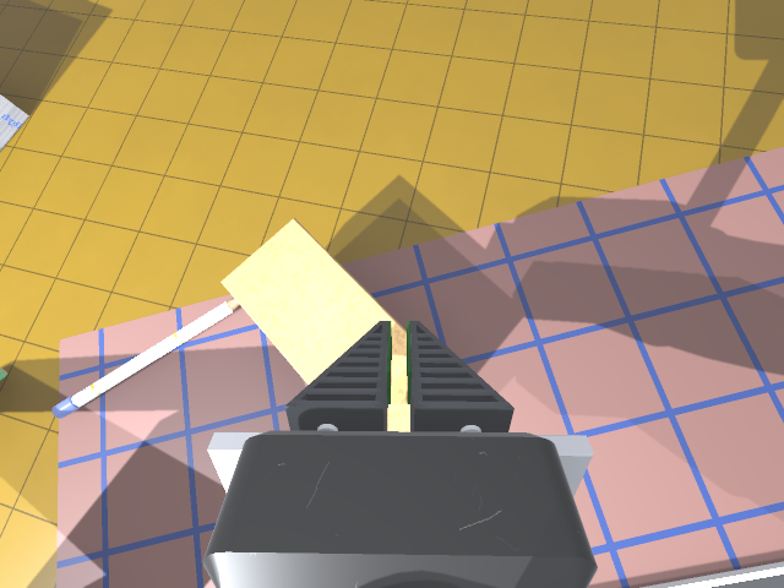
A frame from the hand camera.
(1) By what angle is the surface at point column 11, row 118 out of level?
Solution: approx. 90 degrees
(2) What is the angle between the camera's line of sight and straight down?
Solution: approx. 18 degrees
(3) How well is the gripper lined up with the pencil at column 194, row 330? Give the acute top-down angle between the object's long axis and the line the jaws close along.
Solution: approx. 33 degrees
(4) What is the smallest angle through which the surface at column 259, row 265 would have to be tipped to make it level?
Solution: approx. 0 degrees
